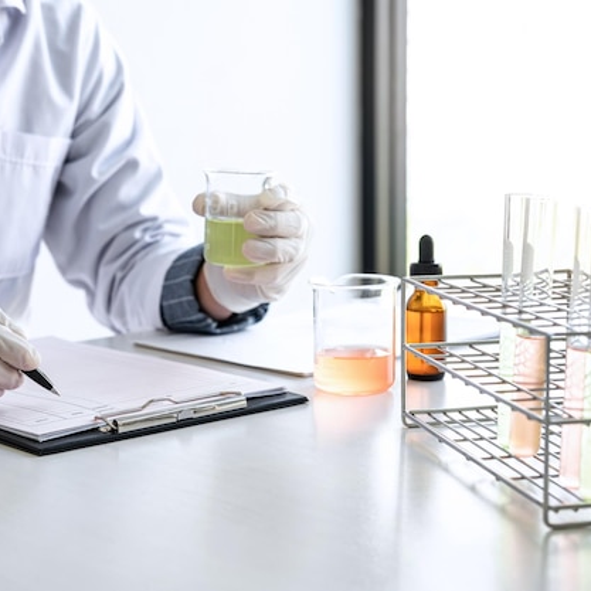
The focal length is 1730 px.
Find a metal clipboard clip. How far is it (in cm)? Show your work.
Position in the image: (169, 411)
Endpoints: (99, 427), (245, 398)
Size in the image = √((245 − 99)² + (427 − 398)²) = 149 px
Physical size ≈ 9.4 cm
Depth = focal length × physical size / size in the image = 1730 × 9.4 / 149 = 109.1 cm
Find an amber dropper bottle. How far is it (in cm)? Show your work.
Position in the image: (425, 315)
Endpoints: (424, 380), (425, 235)
Size in the image = √((425 − 424)² + (380 − 235)²) = 145 px
Physical size ≈ 10.1 cm
Depth = focal length × physical size / size in the image = 1730 × 10.1 / 145 = 120.5 cm
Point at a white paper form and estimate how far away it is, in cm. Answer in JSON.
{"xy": [102, 389], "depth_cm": 116.0}
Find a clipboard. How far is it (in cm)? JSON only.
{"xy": [139, 423], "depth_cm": 108.8}
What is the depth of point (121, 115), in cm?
159.0
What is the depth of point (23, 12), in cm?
149.1
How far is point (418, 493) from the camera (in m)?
0.970
